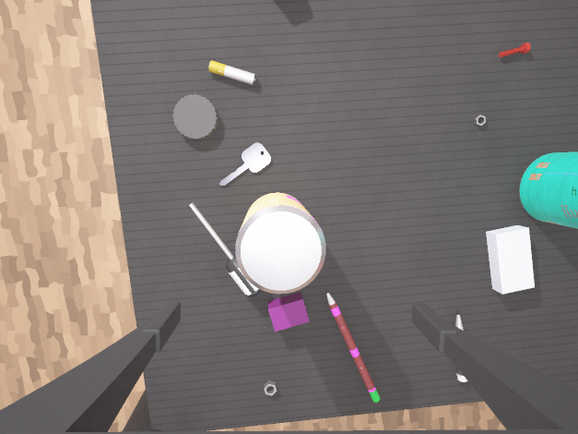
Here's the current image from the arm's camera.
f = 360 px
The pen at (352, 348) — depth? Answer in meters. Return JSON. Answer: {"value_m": 0.393}
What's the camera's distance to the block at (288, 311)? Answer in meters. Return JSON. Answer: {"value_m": 0.369}
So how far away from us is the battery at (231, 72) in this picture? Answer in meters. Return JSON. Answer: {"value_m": 0.342}
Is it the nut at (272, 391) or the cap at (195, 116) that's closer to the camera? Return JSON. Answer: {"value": "cap"}
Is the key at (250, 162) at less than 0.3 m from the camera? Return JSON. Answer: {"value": false}
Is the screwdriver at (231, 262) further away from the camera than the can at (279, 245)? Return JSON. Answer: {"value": true}
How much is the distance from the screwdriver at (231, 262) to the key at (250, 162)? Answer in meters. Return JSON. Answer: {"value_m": 0.103}
